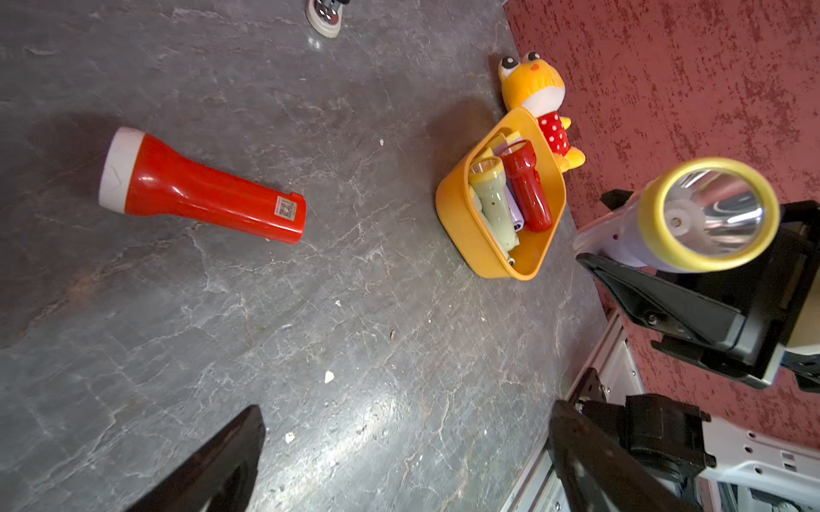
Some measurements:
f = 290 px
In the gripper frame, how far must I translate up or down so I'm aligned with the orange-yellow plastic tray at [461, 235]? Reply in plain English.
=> In the gripper's own frame, the vertical correction needed to align with the orange-yellow plastic tray at [461, 235] is 5cm down.
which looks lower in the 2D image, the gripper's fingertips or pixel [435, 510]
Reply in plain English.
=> Pixel [435, 510] is lower in the 2D image.
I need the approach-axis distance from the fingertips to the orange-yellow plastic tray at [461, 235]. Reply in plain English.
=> In the pointing direction, the distance still to close between the jaws and the orange-yellow plastic tray at [461, 235] is 26cm.
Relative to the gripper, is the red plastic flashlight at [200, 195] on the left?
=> yes
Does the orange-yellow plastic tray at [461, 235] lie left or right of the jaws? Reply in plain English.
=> To bring the tool in line with the orange-yellow plastic tray at [461, 235], nudge it right.
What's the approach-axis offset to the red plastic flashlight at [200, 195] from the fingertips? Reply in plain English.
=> Depth-wise, along the approach, the red plastic flashlight at [200, 195] lies in front of the fingers by 12cm.
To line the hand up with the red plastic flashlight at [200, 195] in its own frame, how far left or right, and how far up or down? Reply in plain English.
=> The sideways and vertical offset from the gripper's axis to the red plastic flashlight at [200, 195] is 13cm left and 4cm up.
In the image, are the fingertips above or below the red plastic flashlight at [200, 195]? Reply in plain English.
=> The fingertips appear below the red plastic flashlight at [200, 195] in the image.
